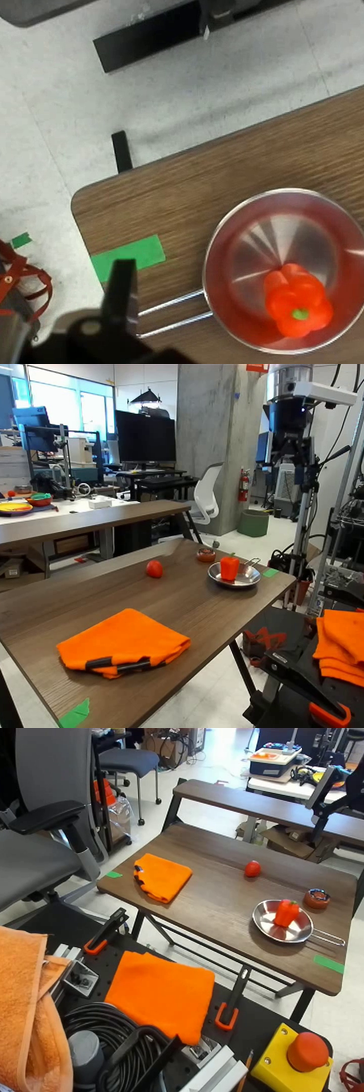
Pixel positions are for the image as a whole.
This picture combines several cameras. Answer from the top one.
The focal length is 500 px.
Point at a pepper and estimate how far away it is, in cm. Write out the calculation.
Position in the image: (298, 299)
Opposite edges: (280, 267), (310, 332)
Span in pixels = sqrt((310 - 280)**2 + (332 - 267)**2) = 72 px
Real span ~ 6.0 cm
Distance = focal length * real span / span in pixels = 500 * 6.0 / 72 = 41.7 cm
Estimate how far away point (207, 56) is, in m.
1.089
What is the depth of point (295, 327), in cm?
39.9
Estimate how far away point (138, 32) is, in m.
1.062
